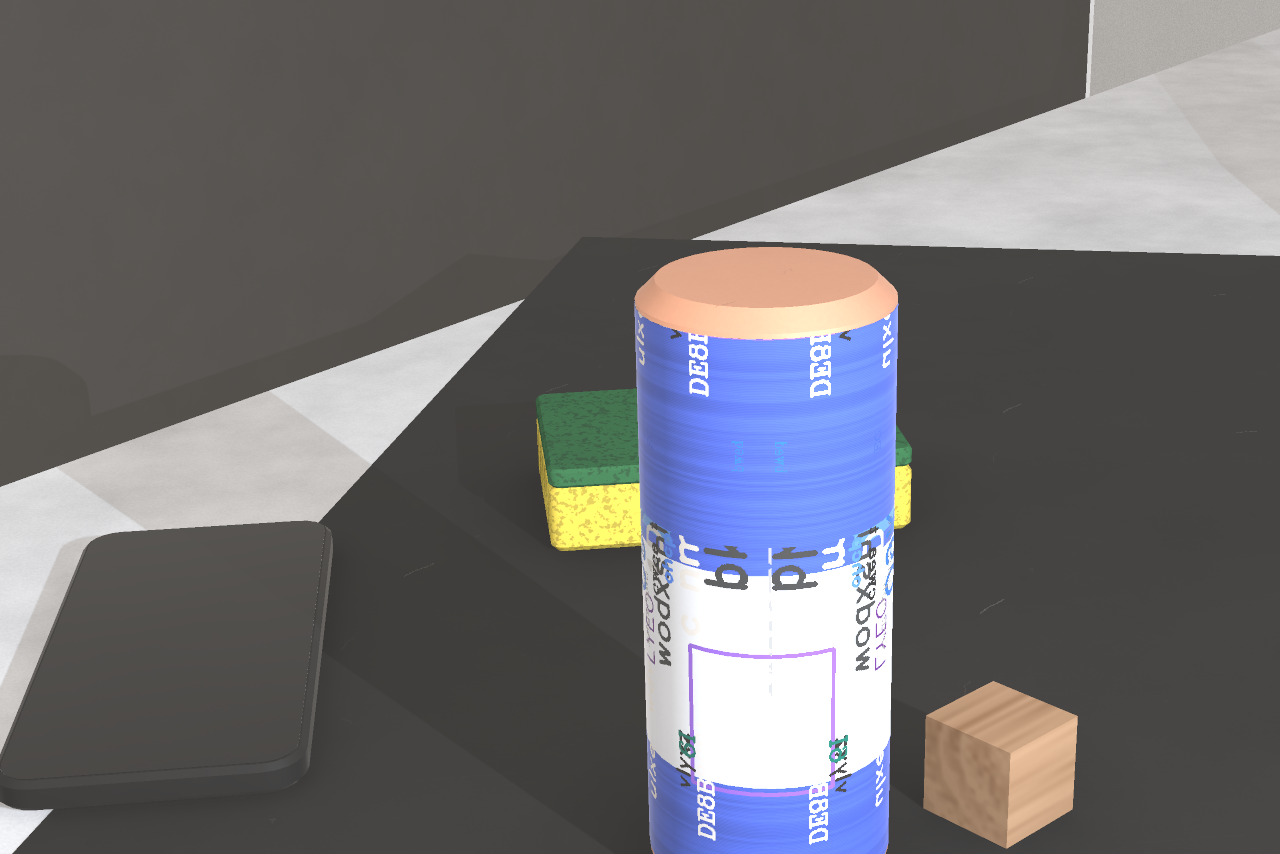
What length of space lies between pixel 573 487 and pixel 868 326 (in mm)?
229

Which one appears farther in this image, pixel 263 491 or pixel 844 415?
pixel 263 491

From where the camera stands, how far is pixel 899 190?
3.413 feet

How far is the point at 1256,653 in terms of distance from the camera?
20.91 inches

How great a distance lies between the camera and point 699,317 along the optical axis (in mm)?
382

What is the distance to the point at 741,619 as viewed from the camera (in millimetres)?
397

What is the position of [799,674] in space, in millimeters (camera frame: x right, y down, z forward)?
(32, 50, 401)

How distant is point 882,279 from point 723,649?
8.1 centimetres

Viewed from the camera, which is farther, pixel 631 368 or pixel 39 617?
pixel 631 368

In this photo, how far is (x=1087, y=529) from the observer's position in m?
0.613

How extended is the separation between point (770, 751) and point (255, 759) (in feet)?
0.451

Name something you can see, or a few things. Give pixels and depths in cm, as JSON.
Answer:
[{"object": "phone", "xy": [176, 669], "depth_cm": 52.1}, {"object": "block", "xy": [1000, 763], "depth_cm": 43.9}]

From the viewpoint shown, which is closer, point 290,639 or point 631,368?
point 290,639

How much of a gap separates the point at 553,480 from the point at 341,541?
73mm

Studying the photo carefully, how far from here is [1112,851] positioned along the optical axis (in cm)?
44.2

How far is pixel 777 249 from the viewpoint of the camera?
41.9 centimetres

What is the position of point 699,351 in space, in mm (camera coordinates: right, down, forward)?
(11, -14, 382)

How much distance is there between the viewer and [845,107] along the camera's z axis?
150.5 cm
